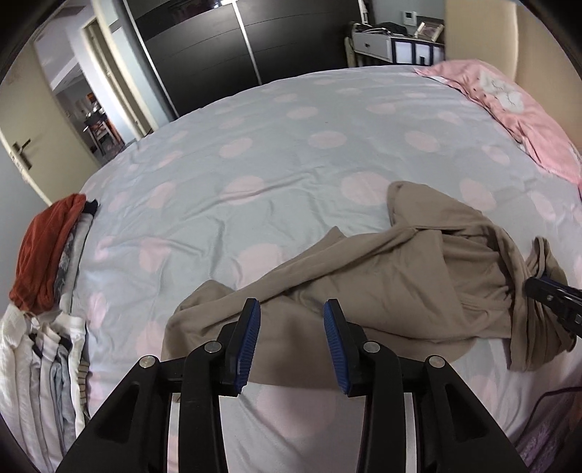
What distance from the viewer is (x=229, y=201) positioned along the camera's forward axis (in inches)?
12.60

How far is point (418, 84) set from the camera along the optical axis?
1.512ft

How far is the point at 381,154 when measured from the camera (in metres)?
0.310

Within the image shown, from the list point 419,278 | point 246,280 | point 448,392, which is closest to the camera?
point 448,392

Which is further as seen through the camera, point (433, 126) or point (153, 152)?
point (153, 152)

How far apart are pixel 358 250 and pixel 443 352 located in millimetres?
126

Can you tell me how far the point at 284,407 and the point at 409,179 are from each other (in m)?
0.310

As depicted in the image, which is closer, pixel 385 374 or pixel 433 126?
pixel 385 374

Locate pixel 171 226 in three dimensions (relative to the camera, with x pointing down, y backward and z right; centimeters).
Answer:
(-2.9, -32.3, -19.4)

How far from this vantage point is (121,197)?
441mm

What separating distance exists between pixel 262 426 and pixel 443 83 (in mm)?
931

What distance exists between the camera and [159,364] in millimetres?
66

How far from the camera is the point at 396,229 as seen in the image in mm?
196

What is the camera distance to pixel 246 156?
1.237 ft

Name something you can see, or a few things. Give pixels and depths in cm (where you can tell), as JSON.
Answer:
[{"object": "crumpled beige garment", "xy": [400, 277], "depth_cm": 17.5}, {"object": "cream headboard", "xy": [484, 36]}]

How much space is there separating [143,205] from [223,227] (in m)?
0.237

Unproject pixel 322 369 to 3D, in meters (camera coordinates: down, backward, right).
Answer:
(0.106, -0.166, 0.027)

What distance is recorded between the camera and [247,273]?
248 millimetres
